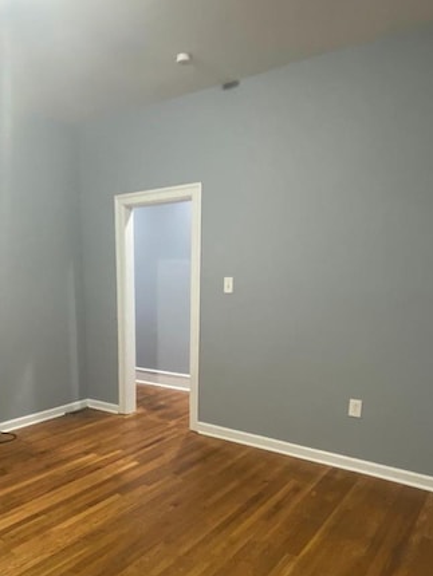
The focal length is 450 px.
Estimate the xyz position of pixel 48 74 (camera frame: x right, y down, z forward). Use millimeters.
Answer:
(-1175, -1422, 3345)

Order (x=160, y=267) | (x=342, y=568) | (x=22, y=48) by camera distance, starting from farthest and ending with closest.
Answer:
(x=160, y=267)
(x=22, y=48)
(x=342, y=568)

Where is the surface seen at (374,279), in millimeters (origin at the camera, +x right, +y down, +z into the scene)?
(982, -14, 3095)

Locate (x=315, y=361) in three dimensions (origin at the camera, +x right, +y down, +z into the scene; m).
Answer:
(0.69, 0.55, 3.28)

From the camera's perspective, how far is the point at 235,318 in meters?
3.58

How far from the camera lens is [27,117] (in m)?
3.91

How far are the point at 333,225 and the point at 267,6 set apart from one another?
1.27 metres

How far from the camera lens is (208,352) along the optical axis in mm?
3702

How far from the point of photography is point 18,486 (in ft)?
8.49

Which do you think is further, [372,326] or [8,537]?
[372,326]

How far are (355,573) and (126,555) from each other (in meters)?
1.06

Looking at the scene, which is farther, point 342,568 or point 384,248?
point 384,248

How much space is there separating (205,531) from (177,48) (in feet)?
9.35

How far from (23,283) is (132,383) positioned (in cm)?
137

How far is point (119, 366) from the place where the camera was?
4186 mm

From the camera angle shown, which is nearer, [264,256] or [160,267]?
[264,256]

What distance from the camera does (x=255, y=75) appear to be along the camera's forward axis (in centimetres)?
352

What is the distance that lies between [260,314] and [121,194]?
166 cm

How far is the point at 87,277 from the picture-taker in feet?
14.3

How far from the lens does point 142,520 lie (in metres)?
2.27

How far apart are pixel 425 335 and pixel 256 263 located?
4.03 feet

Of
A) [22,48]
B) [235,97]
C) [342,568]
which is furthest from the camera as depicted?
[235,97]

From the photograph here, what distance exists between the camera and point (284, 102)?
342 centimetres
